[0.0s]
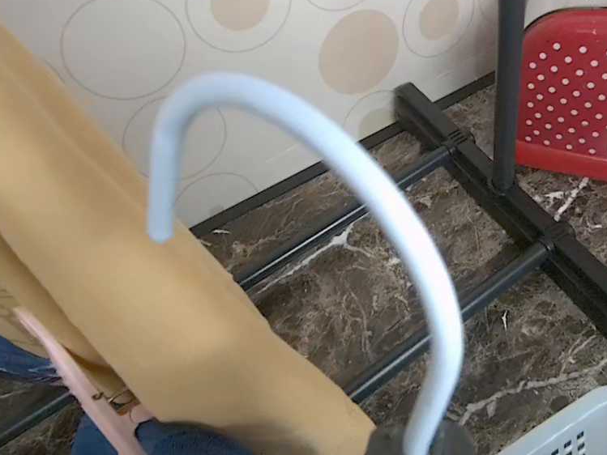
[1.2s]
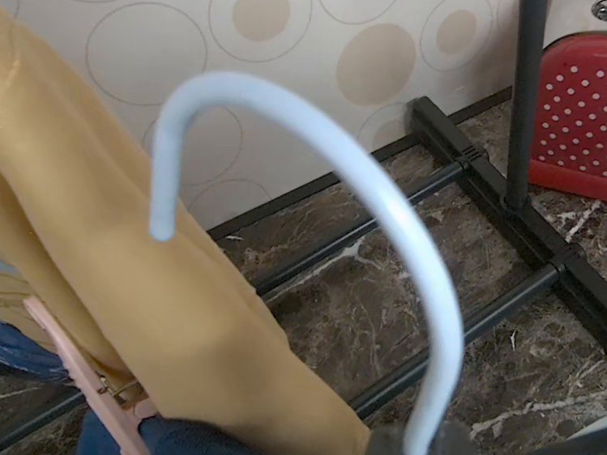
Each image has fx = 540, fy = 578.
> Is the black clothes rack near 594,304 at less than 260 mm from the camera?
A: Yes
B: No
B
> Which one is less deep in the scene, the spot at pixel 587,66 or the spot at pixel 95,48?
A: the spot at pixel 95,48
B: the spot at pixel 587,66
B
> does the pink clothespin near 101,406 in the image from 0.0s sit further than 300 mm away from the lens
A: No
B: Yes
A
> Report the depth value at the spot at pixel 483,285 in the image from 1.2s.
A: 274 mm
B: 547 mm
B
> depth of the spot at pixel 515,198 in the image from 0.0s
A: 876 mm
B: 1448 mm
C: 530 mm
C
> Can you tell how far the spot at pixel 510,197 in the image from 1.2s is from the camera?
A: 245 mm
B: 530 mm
B
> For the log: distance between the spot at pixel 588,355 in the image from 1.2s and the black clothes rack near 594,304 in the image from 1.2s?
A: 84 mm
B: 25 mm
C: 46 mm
C
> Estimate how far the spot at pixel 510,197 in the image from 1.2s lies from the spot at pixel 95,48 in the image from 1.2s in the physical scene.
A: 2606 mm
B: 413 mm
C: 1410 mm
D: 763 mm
B
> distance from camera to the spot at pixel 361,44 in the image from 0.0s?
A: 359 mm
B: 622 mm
B
